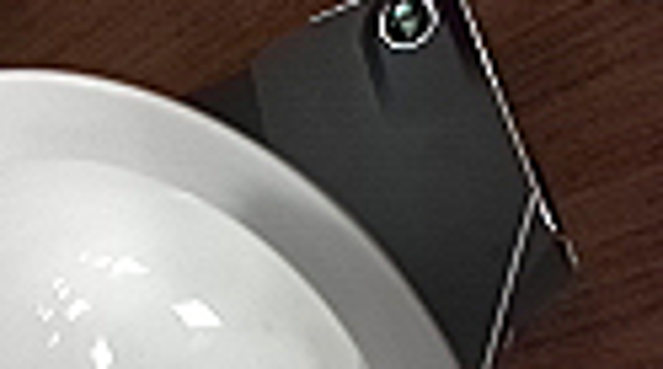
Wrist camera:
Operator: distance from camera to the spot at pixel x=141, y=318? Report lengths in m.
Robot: ~0.168 meters
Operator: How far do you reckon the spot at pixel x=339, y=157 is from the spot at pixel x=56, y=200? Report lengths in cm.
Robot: ~31.9 centimeters
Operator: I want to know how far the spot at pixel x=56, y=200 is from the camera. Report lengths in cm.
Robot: ~15.8 centimeters
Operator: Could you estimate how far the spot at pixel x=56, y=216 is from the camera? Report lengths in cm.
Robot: ~16.1 centimeters
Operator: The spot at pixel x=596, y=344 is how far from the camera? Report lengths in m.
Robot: ~0.606 meters
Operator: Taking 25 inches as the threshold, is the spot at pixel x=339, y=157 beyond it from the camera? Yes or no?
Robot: no
